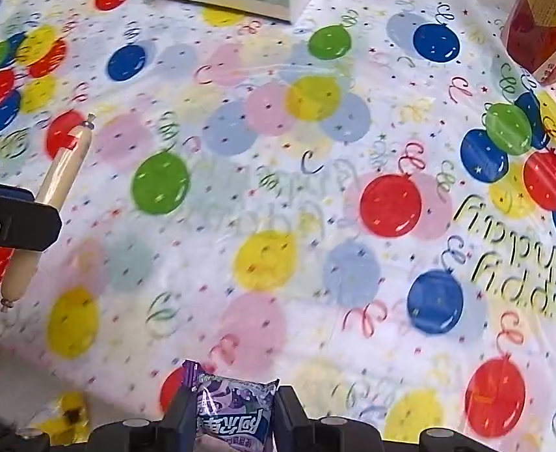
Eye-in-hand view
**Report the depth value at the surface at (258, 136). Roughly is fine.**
Roughly 37 cm from the viewpoint.

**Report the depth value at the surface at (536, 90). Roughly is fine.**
Roughly 36 cm from the viewpoint.

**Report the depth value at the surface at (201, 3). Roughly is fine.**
Roughly 44 cm from the viewpoint.

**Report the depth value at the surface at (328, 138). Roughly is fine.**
Roughly 36 cm from the viewpoint.

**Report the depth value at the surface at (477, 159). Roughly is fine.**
Roughly 35 cm from the viewpoint.

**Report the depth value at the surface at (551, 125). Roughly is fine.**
Roughly 35 cm from the viewpoint.

